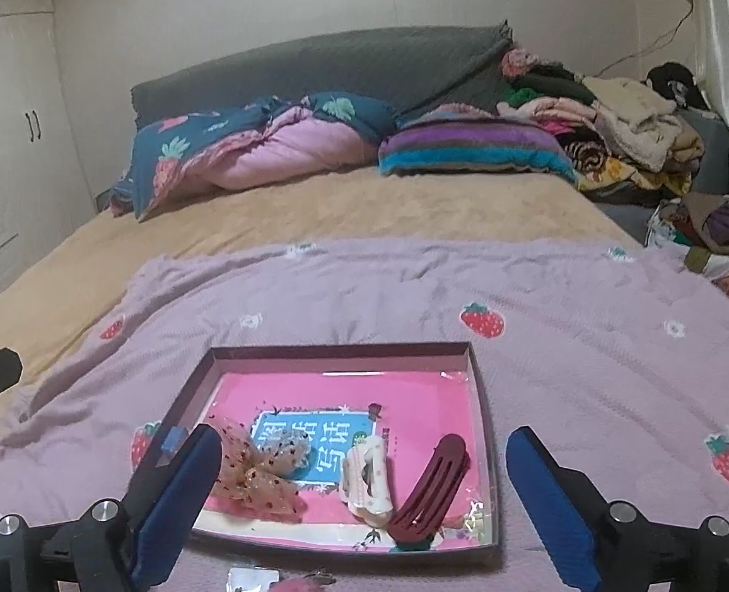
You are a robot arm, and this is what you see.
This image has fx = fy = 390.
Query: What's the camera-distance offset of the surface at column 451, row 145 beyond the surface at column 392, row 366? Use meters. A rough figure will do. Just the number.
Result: 0.69
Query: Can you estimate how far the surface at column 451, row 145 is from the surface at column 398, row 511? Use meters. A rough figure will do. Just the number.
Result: 1.08
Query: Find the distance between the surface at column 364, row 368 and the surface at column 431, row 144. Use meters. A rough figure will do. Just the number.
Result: 0.92
